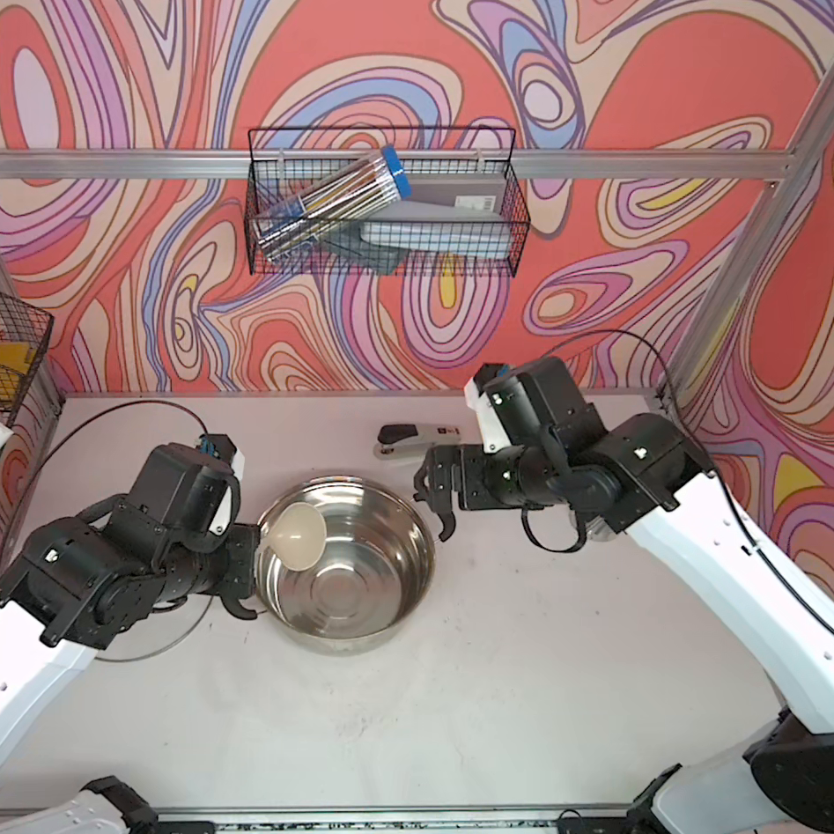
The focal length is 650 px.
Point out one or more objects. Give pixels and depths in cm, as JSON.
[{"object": "pack of pencils", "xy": [380, 180], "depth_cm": 79.1}, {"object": "white box in basket", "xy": [456, 214], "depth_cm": 90.0}]
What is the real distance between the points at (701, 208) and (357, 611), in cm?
80.6
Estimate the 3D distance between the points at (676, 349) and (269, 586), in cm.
86.8
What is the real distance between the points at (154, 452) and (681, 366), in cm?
107.4
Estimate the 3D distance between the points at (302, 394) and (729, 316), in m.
0.758
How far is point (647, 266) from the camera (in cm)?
106.2
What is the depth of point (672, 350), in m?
1.208
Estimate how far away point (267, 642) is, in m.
0.909
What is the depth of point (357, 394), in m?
1.263
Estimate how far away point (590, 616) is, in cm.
94.1
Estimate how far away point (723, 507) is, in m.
0.458
